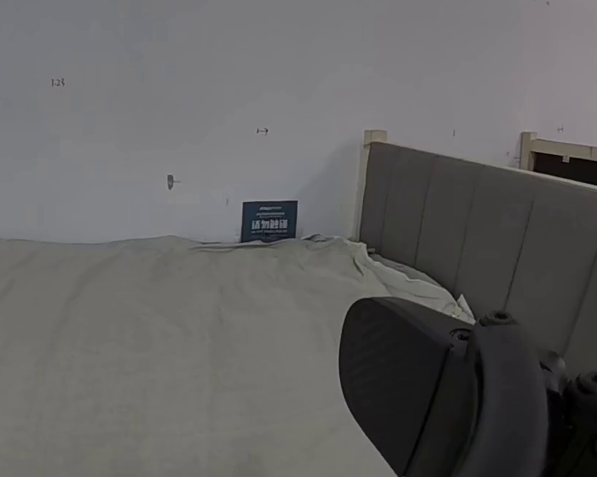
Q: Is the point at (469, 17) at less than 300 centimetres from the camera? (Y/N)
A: Y
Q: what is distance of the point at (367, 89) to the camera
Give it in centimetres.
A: 129.1 centimetres
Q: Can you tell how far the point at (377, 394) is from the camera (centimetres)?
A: 10.3 centimetres
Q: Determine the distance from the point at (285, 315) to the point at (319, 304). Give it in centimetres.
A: 8.9 centimetres
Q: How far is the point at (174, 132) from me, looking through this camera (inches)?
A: 43.8 inches
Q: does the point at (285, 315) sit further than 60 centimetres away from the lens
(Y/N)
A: Y
